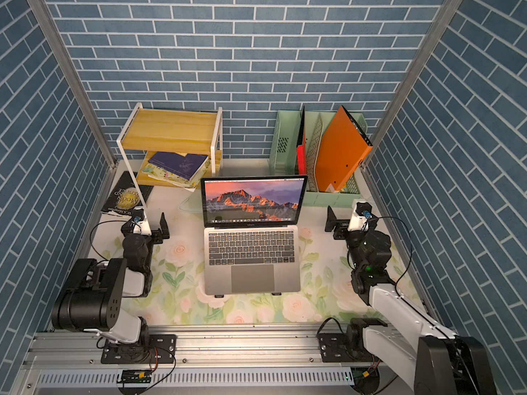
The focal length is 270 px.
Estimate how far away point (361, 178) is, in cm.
118.9
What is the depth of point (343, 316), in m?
0.815
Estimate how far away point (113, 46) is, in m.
0.876
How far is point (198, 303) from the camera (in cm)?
83.2
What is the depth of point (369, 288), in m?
0.620
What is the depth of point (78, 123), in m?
1.011
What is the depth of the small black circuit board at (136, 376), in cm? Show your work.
Edge pixels: (121, 376), (151, 376)
Real span ≈ 8.2 cm
Span in the image = 151 - 121 = 30 px
Depth = focal length · real span / span in the image = 270 · 8.2 / 30 = 73.8 cm
